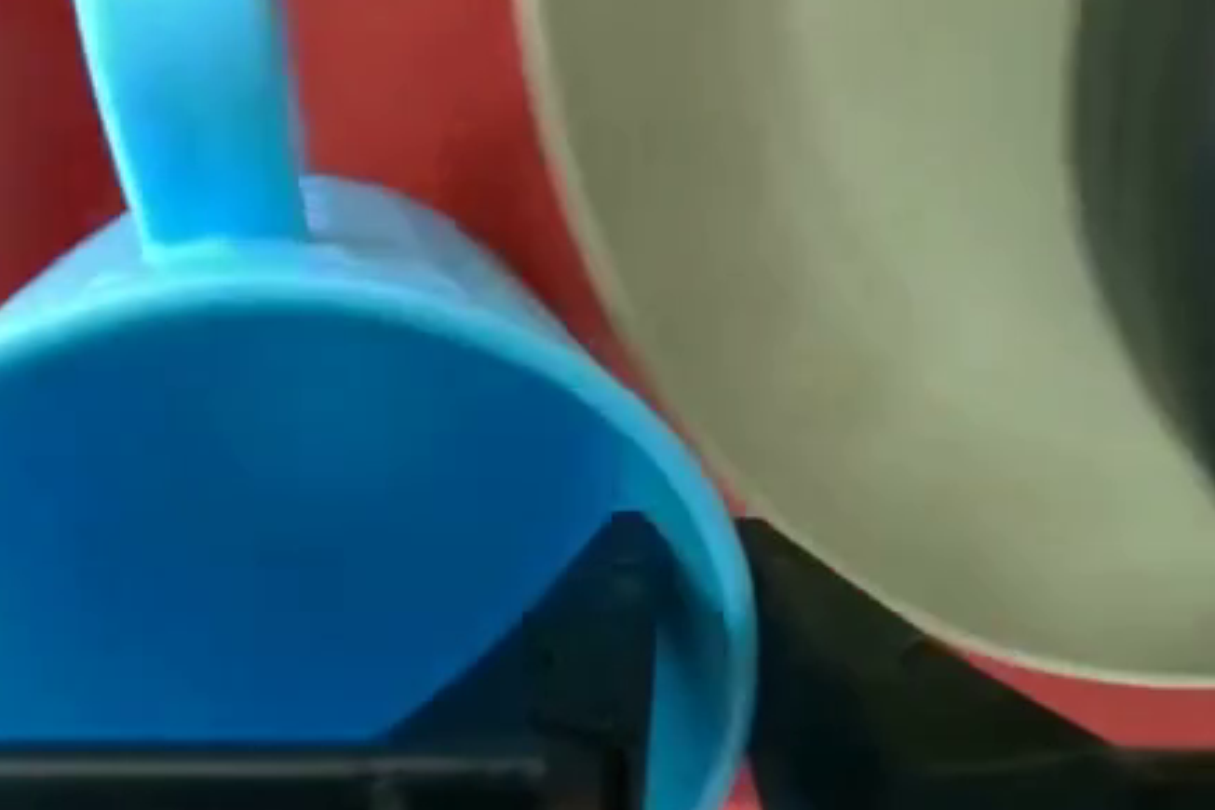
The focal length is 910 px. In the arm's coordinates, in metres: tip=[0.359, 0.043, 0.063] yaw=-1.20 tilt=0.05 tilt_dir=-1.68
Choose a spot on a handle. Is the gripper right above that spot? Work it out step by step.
Handle: at (177, 90)
Going straight down, the gripper lands at: (701, 564)
Offset right in the image ~ -0.047 m
Offset up in the image ~ 0.056 m
Image right, in the arm's axes = (cos(yaw), sin(yaw)) = (cos(-1.20), sin(-1.20)) = (0.362, -0.932)
Image up, in the arm's axes = (-sin(yaw), cos(yaw)) = (0.932, 0.362)
Move = offset right * image right + offset up * image up = -0.047 * (0.362, -0.932) + 0.056 * (0.932, 0.362) = (0.035, 0.064) m
New position = tip + move = (0.359, 0.043) + (0.035, 0.064) = (0.394, 0.107) m
Length of the move = sqrt(0.035**2 + 0.064**2) = 0.073 m
Lined up (within 0.02 m)? 0.073 >= 0.02, so no
